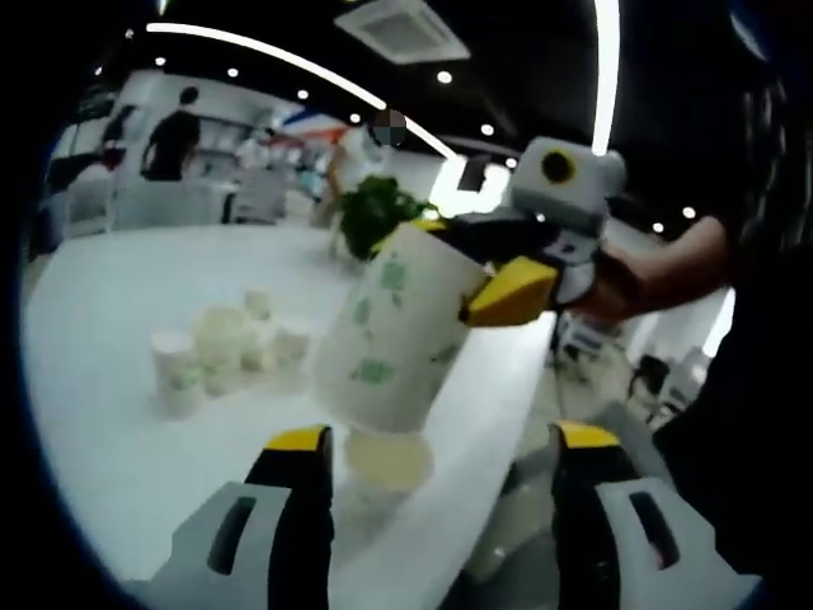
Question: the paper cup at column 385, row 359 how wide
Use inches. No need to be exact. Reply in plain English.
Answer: The paper cup at column 385, row 359 measures 2 inches across.

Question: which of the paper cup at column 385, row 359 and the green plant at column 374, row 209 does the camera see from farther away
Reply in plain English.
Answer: Of the paper cup at column 385, row 359 and the green plant at column 374, row 209, the one farther from the camera is the green plant.

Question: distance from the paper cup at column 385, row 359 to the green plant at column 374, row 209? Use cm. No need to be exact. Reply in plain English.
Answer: The distance from the paper cup at column 385, row 359 to the green plant at column 374, row 209 is 66 centimetres.

